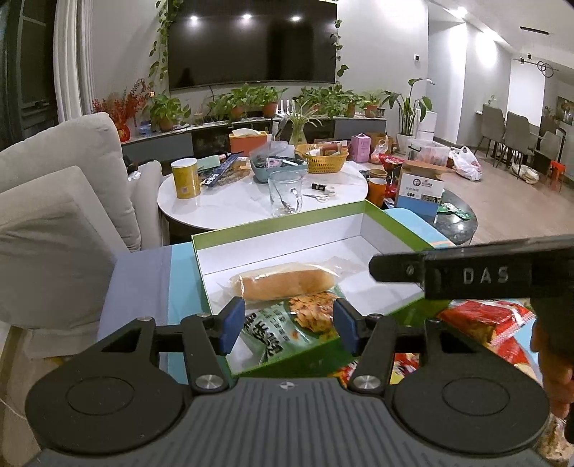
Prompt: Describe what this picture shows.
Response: A black gripper is in front of a white and green box holding packaged food, in a living room with a sofa, round tables, potted plants and a wall-mounted TV.

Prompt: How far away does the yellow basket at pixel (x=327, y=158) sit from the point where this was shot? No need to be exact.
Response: 0.9m from the camera.

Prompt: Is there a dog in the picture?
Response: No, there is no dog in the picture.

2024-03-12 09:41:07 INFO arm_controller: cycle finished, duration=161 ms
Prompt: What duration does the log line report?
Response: 161 ms

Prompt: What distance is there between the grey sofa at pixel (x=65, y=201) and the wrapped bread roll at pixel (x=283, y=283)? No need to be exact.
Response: Looks like 0.3m.

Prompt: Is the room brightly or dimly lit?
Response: Brightly lit

